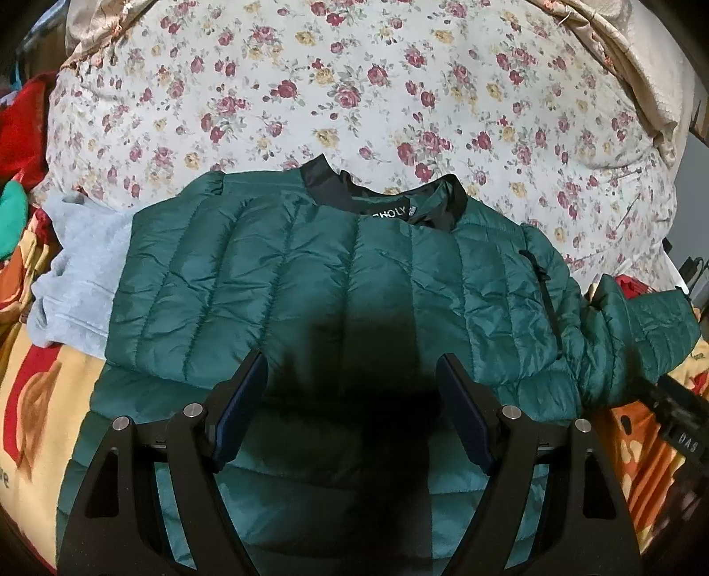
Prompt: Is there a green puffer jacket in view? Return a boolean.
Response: true

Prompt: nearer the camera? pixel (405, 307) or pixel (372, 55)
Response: pixel (405, 307)

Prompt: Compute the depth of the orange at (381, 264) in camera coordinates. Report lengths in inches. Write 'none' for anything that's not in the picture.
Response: none

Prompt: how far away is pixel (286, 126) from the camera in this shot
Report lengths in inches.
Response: 10.7 inches

